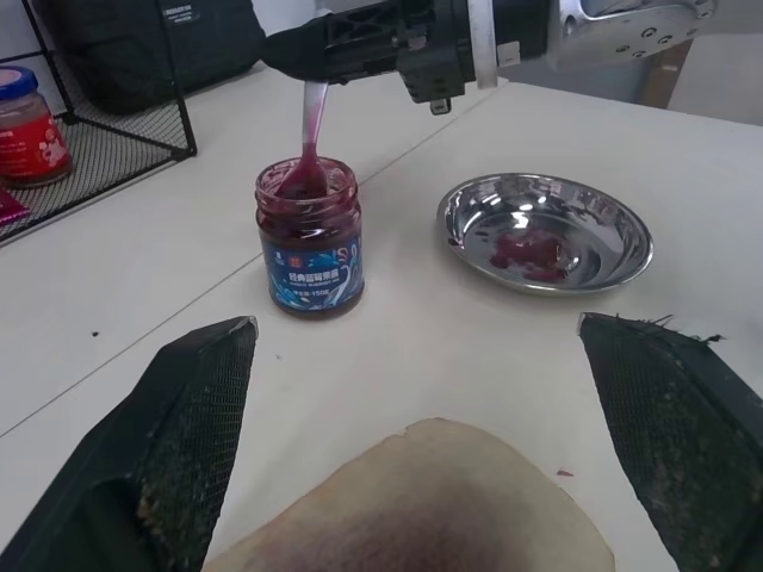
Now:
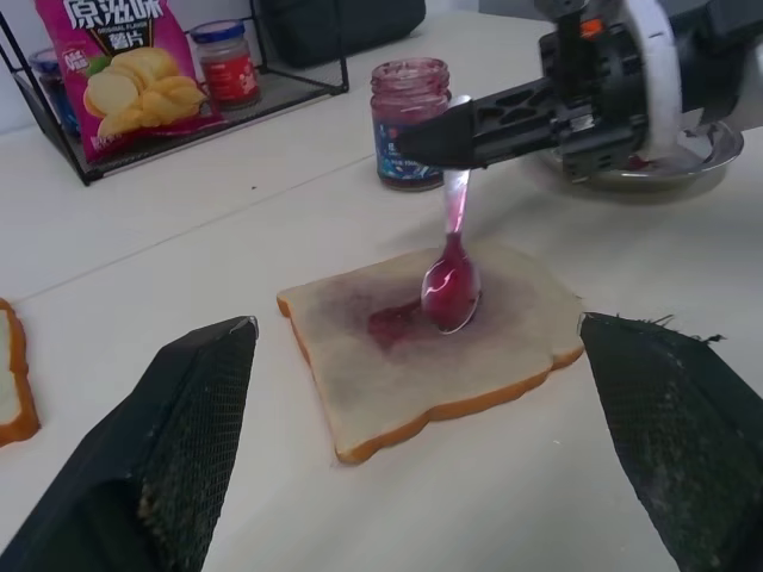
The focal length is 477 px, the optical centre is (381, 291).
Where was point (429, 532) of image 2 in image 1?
out of view
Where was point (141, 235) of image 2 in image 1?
out of view
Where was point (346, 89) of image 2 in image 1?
[193, 152]
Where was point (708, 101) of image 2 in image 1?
moved
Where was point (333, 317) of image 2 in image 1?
out of view
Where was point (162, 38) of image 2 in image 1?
out of view
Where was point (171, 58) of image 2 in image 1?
out of view
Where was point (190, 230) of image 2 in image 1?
[3, 437]
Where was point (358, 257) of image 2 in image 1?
[282, 454]
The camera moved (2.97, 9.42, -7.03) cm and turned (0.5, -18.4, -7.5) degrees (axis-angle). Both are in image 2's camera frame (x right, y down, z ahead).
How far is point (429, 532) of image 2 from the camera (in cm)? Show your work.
In image 1: out of view, so can't triangulate
Depth by eye ≈ 15.9 cm
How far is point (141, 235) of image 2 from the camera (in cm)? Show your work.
In image 1: out of view, so can't triangulate
Depth by eye ≈ 33.4 cm
